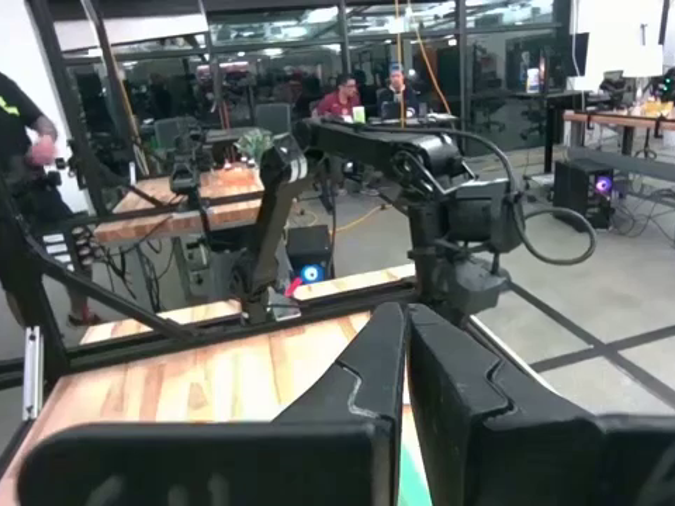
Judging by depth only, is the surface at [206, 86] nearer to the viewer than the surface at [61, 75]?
no

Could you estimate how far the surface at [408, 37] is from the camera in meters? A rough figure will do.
4.6 m

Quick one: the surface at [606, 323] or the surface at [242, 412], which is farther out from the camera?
the surface at [606, 323]

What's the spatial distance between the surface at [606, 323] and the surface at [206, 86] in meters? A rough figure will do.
3.9 m

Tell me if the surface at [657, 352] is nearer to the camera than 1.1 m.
no

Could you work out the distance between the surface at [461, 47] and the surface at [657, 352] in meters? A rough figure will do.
3.7 m

